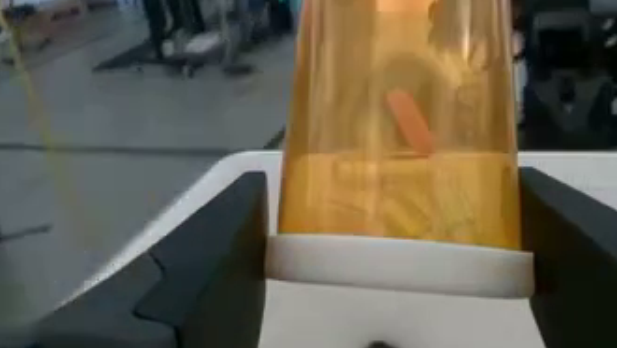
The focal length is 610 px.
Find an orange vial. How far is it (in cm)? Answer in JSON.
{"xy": [401, 131], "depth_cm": 9.9}
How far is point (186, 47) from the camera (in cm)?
394.9
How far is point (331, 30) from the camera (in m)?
0.109
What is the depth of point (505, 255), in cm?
9.1
